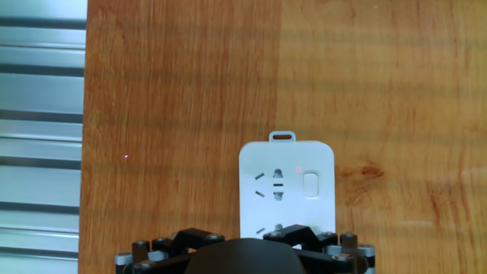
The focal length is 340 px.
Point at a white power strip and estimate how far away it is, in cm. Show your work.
Location: (286, 166)
Opposite edges: (240, 185), (334, 183)
Apparent size = √((334 − 240)² + (185 − 183)²) = 94 px
True size ≈ 7.2 cm
Distance from the camera = focal length × true size ÷ apparent size = 340 × 7.2 ÷ 94 = 26.0 cm
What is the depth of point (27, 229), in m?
0.301
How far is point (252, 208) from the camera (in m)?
0.265
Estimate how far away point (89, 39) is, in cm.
29.3
